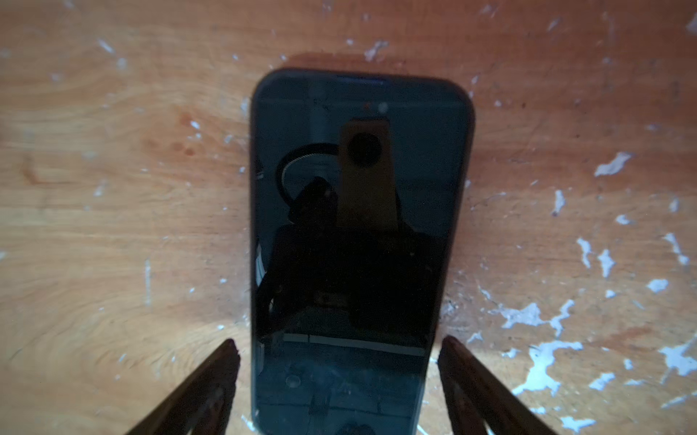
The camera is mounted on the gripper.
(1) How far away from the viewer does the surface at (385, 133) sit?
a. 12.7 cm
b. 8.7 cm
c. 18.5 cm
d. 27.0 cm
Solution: b.
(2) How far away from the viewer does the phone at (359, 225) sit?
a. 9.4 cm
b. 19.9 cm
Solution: a.
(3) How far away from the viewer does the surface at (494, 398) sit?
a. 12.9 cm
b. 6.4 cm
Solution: b.
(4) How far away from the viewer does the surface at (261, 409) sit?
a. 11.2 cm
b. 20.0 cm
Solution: a.
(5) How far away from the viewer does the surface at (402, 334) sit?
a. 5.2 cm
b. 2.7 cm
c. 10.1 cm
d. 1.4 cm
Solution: c.
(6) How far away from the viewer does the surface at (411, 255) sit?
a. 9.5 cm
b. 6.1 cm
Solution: a.
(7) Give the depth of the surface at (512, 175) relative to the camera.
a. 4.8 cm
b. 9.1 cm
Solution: b.
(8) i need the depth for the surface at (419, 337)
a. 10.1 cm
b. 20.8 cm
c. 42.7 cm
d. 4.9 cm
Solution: a.
